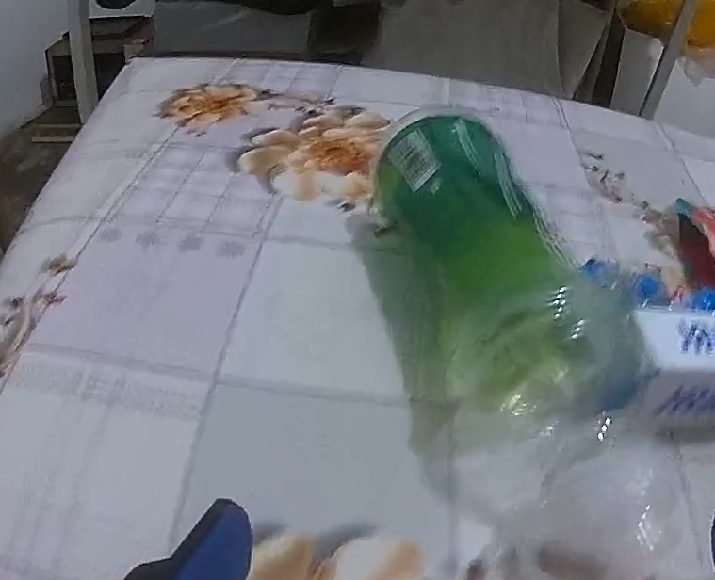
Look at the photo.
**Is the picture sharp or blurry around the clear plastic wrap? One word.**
Blurry

**the depth at pixel (458,272)? Tell me briefly.**
The distance between the lens and pixel (458,272) is 216 mm.

**How far is pixel (287,169) to the counter at (122,330)? Answer in a sentence.**
The distance from pixel (287,169) to the counter at (122,330) is 158 mm.

**From the camera, how far is pixel (384,177)? Tell me briefly.**
Pixel (384,177) appears at a camera distance of 279 mm.

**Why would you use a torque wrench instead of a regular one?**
It lets you tighten a fastener to a specified torque, so you don't over- or under-tighten it.

**As seen in the photo, which lies farther from the camera: pixel (287,169) or the counter at (122,330)? Answer in a sentence.**
Of pixel (287,169) and the counter at (122,330), the camera is farther from pixel (287,169).

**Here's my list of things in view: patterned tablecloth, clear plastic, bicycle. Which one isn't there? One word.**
Bicycle

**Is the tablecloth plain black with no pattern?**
No, it's a light tablecloth with checks and flowers.

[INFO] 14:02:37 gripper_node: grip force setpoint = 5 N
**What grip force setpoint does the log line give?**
The grip force setpoint is 5 N.

